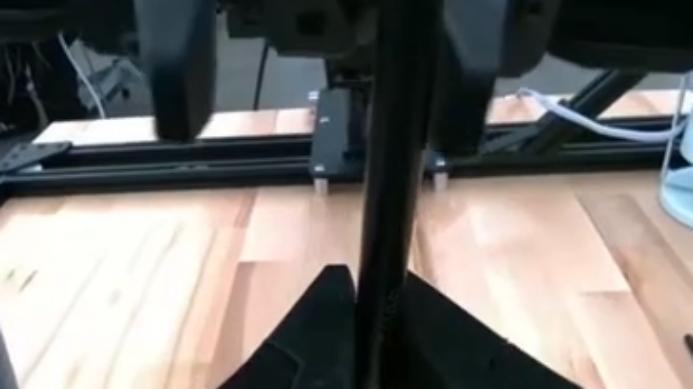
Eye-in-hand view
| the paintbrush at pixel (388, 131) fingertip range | 4.5 centimeters |
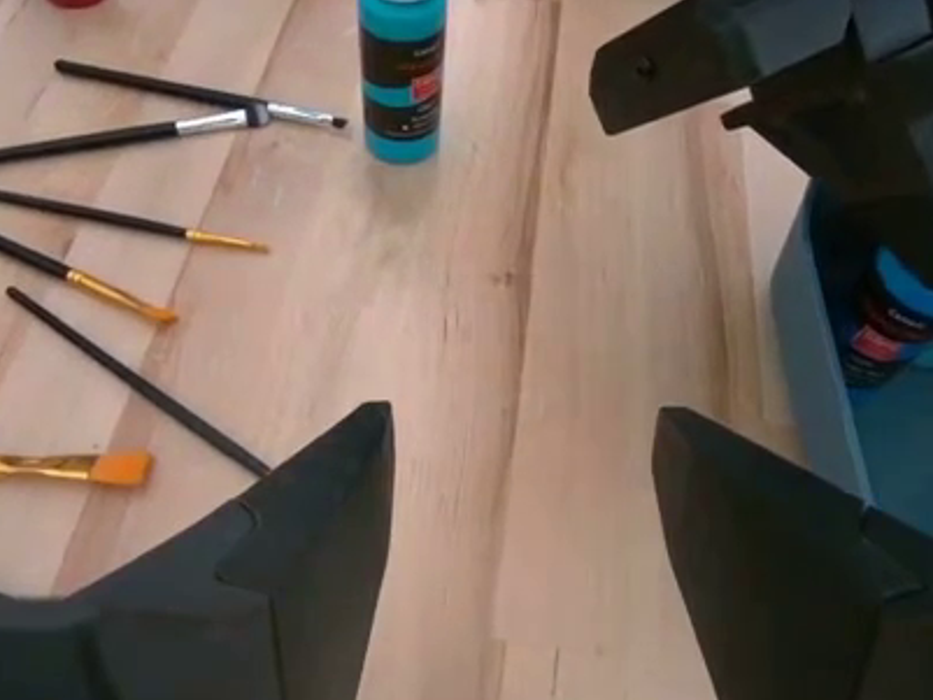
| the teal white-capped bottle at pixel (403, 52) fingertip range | 22.3 centimeters |
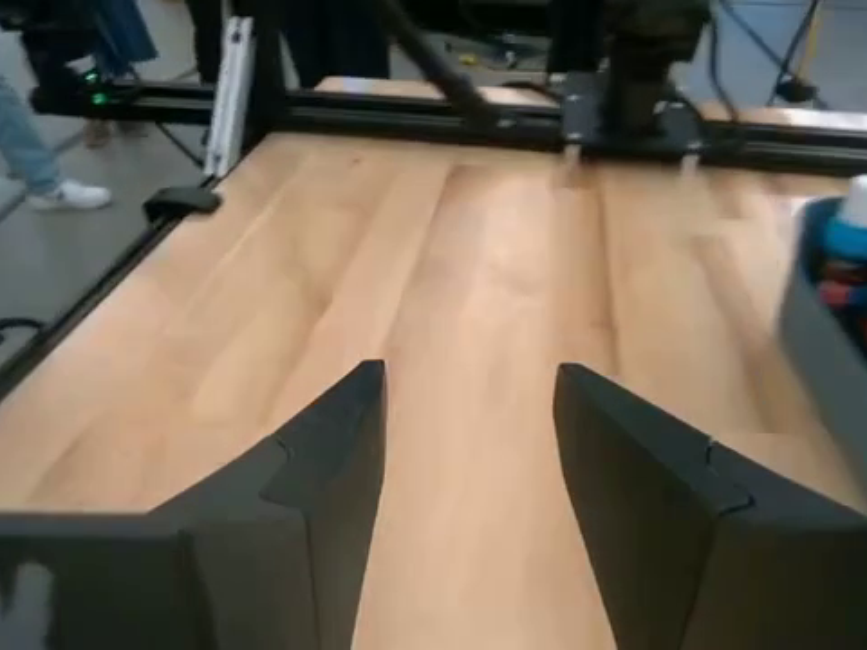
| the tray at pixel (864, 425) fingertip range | 24.9 centimeters |
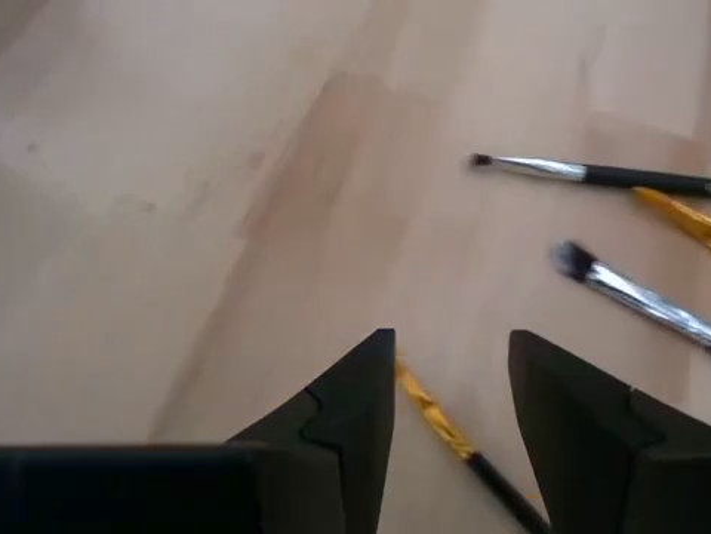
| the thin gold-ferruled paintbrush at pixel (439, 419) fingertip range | 3.0 centimeters |
